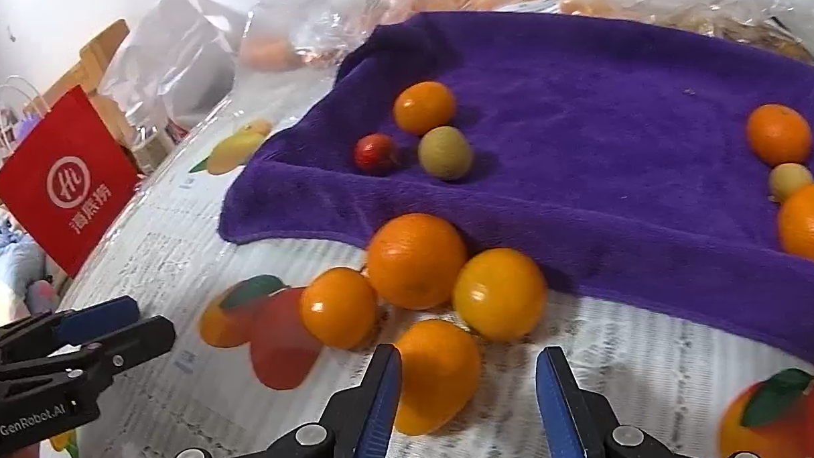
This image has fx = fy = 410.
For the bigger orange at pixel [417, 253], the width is 35mm.
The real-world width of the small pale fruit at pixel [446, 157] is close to 25mm.
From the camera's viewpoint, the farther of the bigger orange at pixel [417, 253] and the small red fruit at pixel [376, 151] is the small red fruit.
